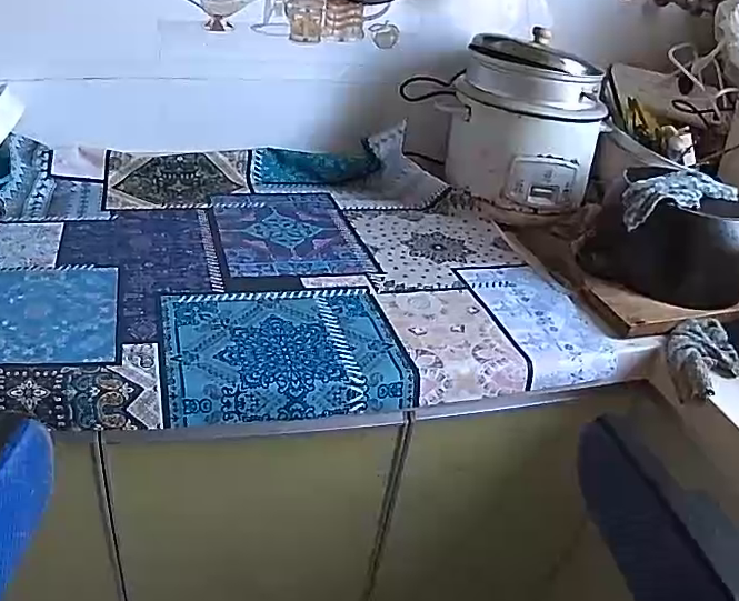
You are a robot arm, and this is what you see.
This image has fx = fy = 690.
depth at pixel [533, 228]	1059 millimeters
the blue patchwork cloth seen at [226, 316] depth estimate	761 millimeters
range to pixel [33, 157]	967 millimeters
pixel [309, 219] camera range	1019 millimeters
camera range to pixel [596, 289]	885 millimeters
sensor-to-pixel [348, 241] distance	973 millimeters
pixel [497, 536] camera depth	956 millimeters
